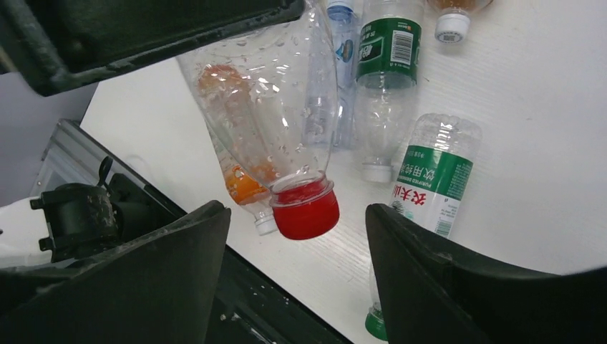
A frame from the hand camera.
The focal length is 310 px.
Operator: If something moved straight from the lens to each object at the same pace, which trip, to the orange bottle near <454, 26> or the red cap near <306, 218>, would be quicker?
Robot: the red cap
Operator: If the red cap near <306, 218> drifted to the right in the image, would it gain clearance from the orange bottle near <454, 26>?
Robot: no
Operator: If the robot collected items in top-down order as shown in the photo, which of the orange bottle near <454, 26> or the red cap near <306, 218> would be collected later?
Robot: the red cap
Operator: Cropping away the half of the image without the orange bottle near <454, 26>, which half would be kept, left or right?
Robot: right
